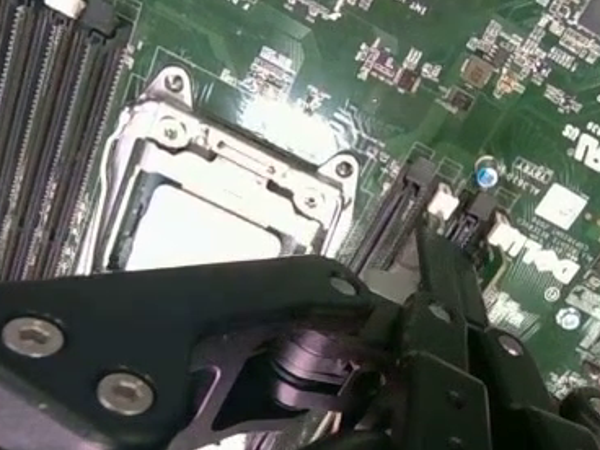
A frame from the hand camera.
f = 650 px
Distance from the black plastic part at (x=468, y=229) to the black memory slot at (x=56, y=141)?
roughly 0.131 m
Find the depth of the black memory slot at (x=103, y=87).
About 0.189 m from the camera.
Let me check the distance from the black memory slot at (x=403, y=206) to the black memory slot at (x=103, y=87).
Best guess: 0.096 m.
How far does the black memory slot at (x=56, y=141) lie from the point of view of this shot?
Somewhere near 0.198 m.
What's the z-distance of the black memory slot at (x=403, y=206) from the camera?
Around 0.206 m.
